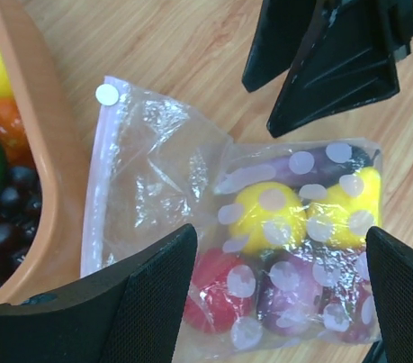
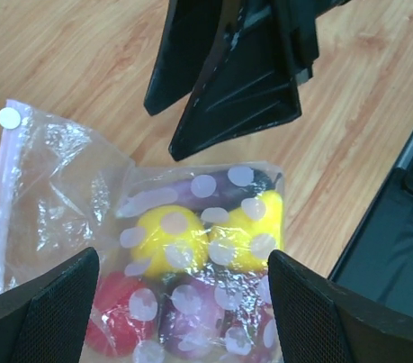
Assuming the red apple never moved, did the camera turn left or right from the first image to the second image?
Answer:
right
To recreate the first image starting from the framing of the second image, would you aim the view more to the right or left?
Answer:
left
